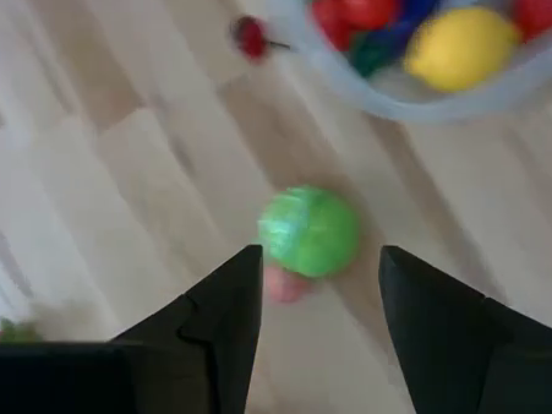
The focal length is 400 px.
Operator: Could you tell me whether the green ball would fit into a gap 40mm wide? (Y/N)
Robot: N.
